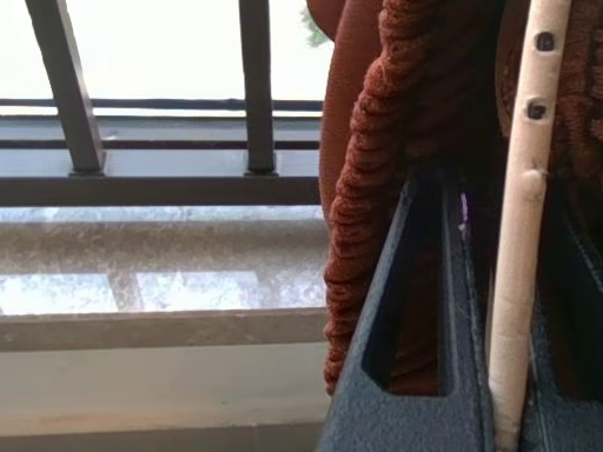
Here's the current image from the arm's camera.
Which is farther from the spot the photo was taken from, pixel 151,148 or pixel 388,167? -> pixel 151,148
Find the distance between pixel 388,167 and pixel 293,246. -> about 19.3 in
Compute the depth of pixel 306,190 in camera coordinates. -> about 23.4 in
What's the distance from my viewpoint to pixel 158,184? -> about 23.5 in
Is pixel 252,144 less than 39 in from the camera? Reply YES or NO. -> YES
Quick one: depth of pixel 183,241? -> about 24.6 in
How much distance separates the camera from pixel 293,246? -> about 24.5 in
